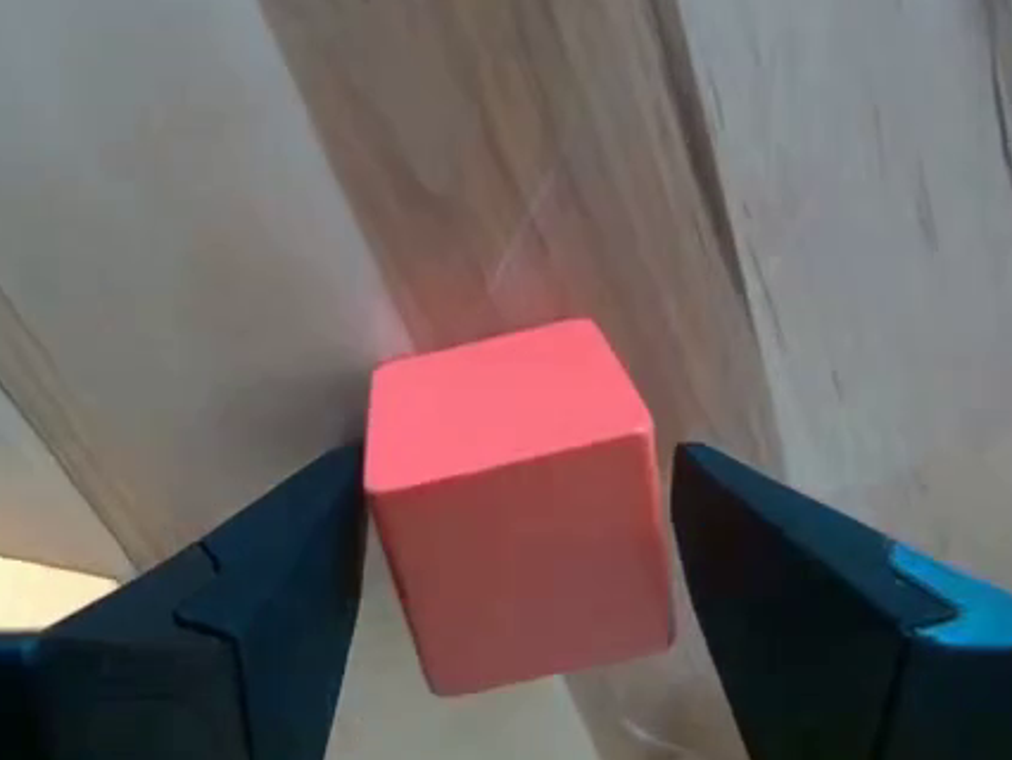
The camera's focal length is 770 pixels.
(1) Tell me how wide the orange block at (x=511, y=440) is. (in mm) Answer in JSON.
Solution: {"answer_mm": 29}
